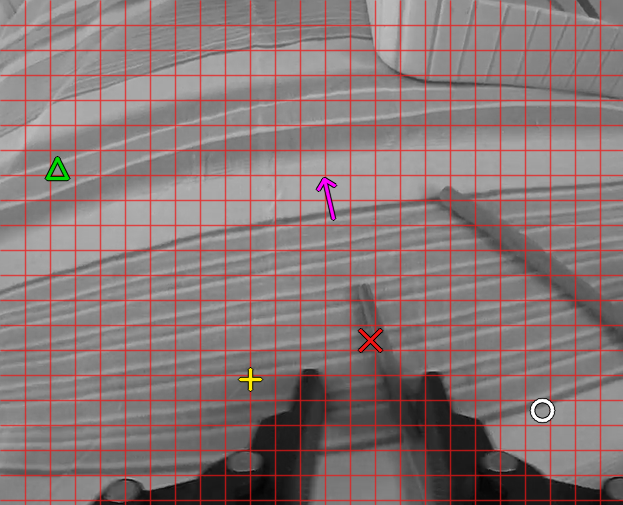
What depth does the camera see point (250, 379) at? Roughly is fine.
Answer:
13 cm
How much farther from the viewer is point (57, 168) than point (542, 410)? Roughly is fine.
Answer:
7 cm
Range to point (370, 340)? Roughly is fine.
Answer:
13 cm
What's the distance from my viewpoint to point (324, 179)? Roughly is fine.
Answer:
15 cm
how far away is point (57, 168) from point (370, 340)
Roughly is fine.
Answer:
17 cm
